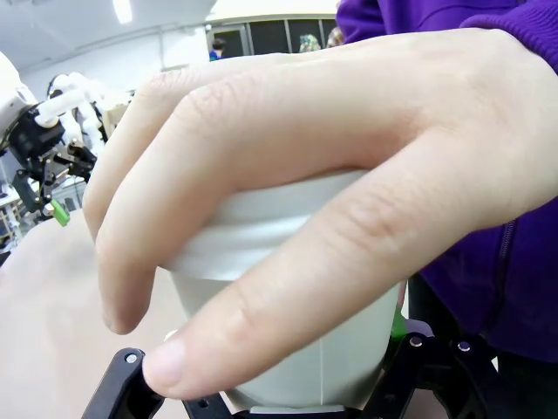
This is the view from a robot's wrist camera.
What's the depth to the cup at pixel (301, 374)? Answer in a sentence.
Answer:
The estimated depth of the cup at pixel (301, 374) from the camera is 0.082 m.
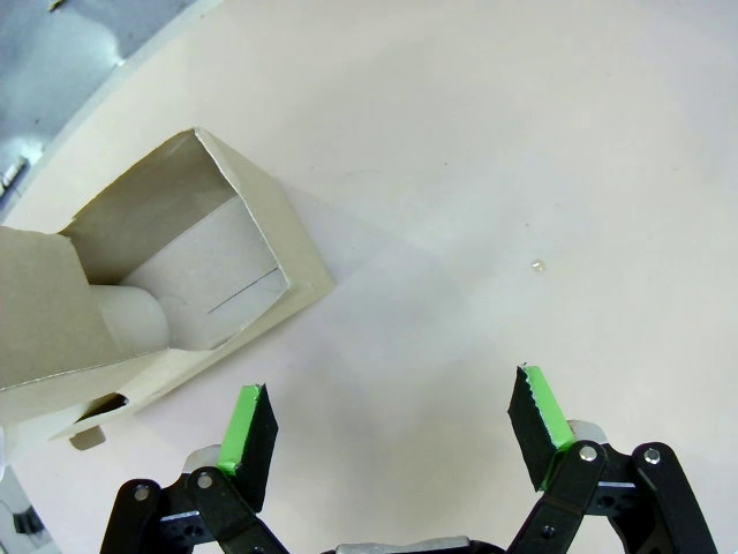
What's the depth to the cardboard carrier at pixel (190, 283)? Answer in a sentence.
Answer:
The estimated depth of the cardboard carrier at pixel (190, 283) from the camera is 0.259 m.
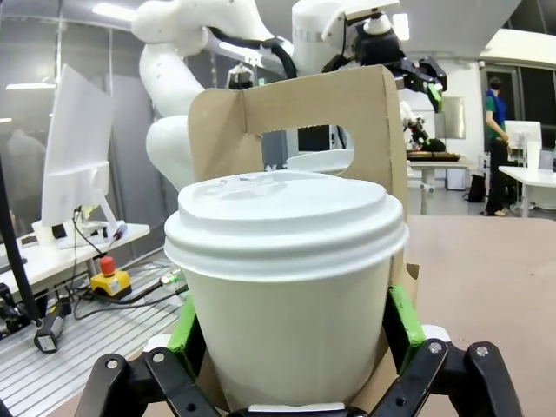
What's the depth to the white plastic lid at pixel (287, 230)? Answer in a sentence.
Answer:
The estimated depth of the white plastic lid at pixel (287, 230) from the camera is 0.073 m.
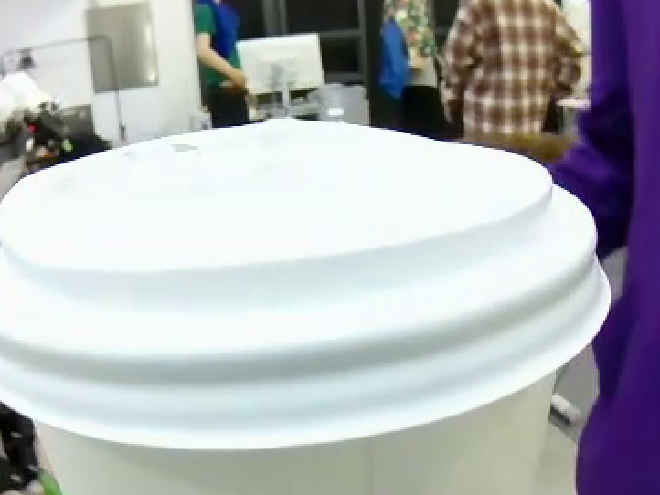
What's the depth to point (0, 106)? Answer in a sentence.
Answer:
The estimated depth of point (0, 106) from the camera is 1.955 m.
